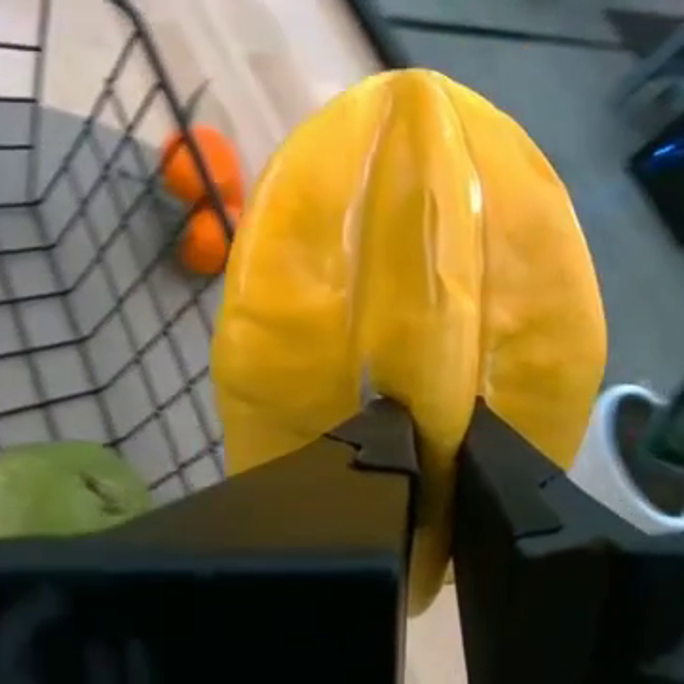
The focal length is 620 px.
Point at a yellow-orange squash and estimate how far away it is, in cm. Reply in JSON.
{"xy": [411, 287], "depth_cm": 9.4}
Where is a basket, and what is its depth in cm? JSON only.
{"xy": [14, 329], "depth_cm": 31.1}
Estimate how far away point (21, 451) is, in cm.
23.1
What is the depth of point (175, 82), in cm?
45.5
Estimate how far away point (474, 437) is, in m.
0.088
